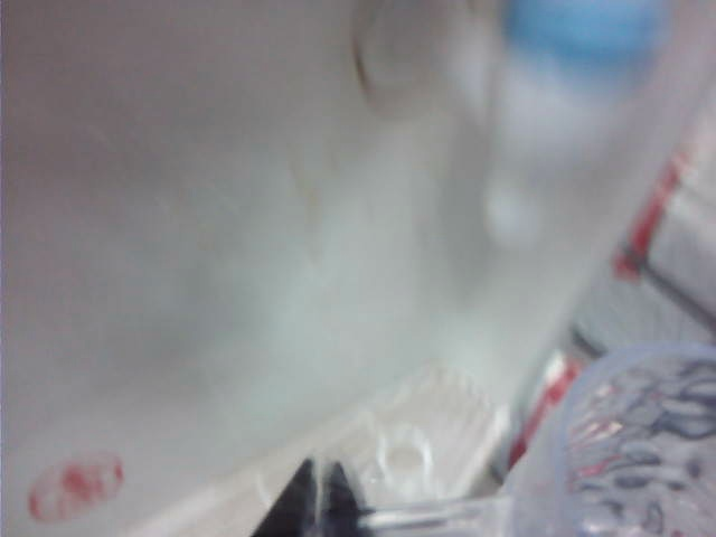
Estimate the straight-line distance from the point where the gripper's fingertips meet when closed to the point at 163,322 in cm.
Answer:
6.2

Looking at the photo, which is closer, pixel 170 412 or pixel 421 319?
pixel 170 412

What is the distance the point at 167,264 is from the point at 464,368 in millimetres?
173

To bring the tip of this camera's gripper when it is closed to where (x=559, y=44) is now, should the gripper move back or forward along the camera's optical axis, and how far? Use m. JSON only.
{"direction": "back", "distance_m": 0.019}

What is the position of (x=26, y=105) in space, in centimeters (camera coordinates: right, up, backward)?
(-5.6, 2.7, -8.4)

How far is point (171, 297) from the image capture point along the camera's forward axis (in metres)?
0.13

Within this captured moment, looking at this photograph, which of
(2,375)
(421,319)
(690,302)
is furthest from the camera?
(690,302)

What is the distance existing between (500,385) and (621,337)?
250 mm

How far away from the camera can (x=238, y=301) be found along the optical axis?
144 millimetres

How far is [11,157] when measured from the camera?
8.8 centimetres

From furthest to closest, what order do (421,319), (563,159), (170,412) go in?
(421,319), (170,412), (563,159)

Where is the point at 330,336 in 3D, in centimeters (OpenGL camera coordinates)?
(-1.3, -2.4, -18.2)

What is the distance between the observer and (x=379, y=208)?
0.15 m

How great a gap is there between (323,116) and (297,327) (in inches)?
2.90

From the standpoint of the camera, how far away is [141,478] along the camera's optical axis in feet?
0.57

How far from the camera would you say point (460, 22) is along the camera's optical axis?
11.0 centimetres

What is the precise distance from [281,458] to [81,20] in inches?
7.20

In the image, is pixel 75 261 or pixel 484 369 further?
pixel 484 369

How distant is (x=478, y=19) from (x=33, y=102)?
9.9cm

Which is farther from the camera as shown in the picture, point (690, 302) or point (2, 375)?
point (690, 302)

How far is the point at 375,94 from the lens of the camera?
12.4 centimetres

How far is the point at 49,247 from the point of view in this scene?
0.335ft

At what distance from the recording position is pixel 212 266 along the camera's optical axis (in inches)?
5.10

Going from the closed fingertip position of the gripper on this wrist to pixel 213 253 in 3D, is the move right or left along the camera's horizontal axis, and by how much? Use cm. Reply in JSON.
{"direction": "left", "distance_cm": 2.9}

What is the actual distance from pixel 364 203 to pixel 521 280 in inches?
3.33

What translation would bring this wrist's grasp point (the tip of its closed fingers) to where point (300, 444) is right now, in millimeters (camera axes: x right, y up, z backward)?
(-20, -39, -128)

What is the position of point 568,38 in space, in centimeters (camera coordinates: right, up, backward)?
(2.9, 3.4, -7.5)
